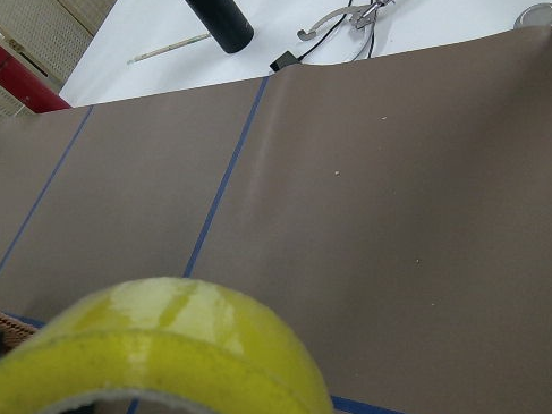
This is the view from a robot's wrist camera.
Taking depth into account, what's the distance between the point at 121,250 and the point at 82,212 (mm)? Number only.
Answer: 139
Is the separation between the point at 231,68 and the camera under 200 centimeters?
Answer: Yes
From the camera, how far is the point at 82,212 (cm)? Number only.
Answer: 78.5
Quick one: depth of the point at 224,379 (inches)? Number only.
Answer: 4.4
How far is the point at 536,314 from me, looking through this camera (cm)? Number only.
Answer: 39.3
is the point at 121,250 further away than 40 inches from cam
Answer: No
